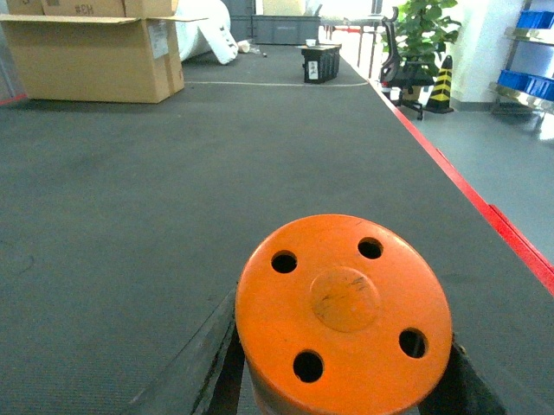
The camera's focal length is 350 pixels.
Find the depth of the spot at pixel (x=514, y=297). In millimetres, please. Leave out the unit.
400
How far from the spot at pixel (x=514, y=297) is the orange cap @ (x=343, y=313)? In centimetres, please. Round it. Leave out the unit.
42
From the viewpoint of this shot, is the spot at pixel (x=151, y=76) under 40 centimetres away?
No.
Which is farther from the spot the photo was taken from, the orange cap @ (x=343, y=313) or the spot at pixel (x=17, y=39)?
spot at pixel (x=17, y=39)
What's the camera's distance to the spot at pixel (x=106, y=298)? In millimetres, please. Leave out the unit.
388
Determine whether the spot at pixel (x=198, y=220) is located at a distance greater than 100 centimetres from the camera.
No.
